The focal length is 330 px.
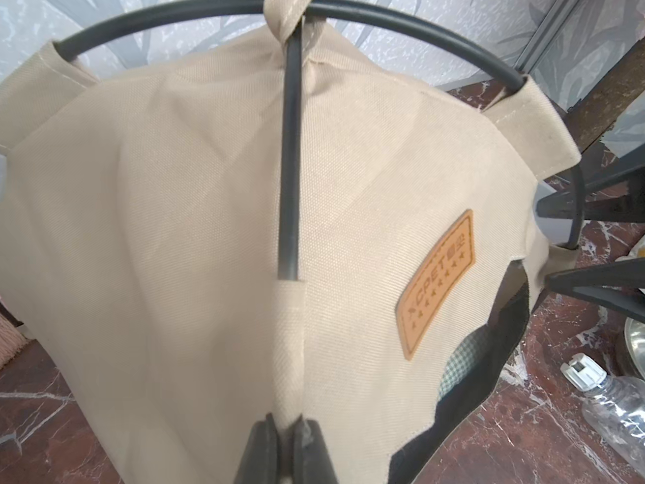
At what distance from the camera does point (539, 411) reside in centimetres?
41.4

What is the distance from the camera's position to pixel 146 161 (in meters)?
0.119

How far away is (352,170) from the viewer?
0.394ft

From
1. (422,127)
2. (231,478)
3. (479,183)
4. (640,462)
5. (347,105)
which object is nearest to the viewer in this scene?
(231,478)

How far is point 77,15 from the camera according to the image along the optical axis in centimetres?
33.9

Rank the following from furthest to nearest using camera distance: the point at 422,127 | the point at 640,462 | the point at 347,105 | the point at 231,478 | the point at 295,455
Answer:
the point at 640,462 > the point at 422,127 > the point at 347,105 > the point at 231,478 > the point at 295,455

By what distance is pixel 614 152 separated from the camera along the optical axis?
0.754 meters

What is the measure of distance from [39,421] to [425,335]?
39.8cm

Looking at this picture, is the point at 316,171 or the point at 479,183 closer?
the point at 316,171

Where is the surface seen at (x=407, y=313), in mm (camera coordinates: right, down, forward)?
(30, 25, 126)

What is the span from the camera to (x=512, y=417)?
404 mm

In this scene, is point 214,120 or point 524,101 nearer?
point 214,120

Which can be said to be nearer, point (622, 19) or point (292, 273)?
point (292, 273)

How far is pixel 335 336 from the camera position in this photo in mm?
105

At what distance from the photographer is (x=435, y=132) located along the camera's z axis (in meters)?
0.149

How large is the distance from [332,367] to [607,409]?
1.447 ft

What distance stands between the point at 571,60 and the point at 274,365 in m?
0.945

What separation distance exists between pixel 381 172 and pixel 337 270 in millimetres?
41

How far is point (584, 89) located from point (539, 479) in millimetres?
732

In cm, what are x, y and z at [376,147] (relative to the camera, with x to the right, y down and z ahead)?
(1.9, -3.3, 12.8)

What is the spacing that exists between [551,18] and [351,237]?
890 mm

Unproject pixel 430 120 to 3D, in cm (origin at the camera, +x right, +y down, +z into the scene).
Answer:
(4.5, -4.8, 14.9)

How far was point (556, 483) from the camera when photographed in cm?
37.8
